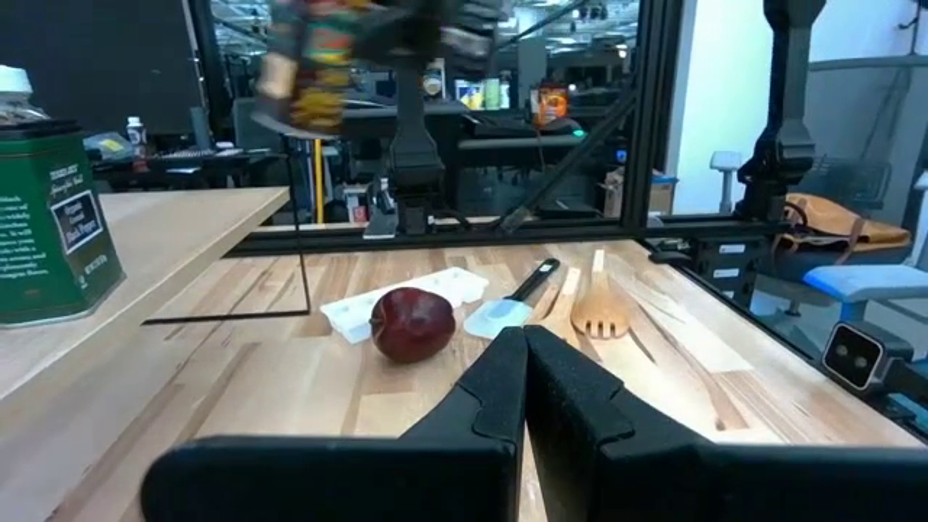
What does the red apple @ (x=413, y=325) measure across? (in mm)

75

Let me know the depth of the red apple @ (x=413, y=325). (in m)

0.426

